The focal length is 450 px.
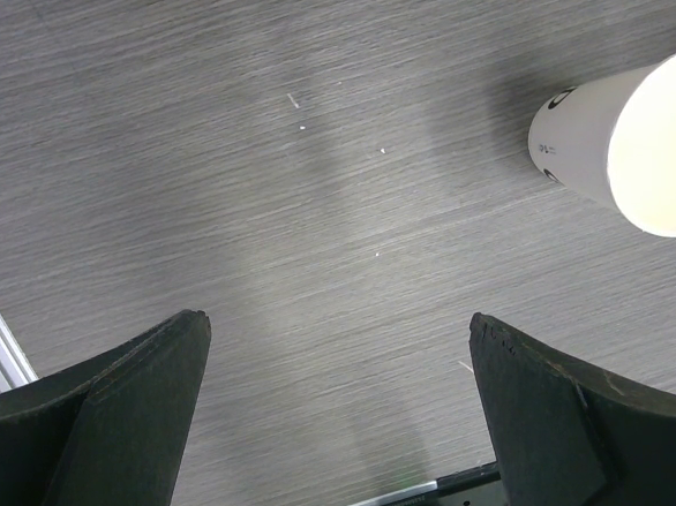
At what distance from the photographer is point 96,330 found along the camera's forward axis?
33.2 centimetres

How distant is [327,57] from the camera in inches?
11.39

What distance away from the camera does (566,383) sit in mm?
84

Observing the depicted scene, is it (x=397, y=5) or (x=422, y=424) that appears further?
(x=422, y=424)

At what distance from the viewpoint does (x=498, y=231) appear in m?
0.330

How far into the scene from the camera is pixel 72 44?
0.913 ft

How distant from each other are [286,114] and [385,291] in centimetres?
14.3

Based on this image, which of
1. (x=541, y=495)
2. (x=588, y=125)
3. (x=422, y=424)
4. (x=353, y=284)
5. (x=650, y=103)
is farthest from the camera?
(x=422, y=424)

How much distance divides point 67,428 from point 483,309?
316 mm

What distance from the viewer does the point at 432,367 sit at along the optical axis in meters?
0.359

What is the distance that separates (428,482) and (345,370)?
13.9cm

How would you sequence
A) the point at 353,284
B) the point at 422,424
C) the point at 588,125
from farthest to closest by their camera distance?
the point at 422,424
the point at 353,284
the point at 588,125

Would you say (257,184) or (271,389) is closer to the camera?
(257,184)

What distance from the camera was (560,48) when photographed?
296mm

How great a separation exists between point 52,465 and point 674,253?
0.413 meters

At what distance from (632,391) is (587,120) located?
19.0 cm

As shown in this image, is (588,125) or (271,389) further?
(271,389)

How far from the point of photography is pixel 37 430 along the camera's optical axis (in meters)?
0.066

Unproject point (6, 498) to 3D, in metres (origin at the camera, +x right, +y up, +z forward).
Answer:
(-0.046, -0.034, 0.062)

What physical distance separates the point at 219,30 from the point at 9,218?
0.614 ft

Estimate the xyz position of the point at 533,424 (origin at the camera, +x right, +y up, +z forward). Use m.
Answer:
(0.043, -0.038, 0.098)

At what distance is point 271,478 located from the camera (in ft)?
1.250

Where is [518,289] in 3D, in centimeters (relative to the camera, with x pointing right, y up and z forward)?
(13.9, -2.9, 34.5)
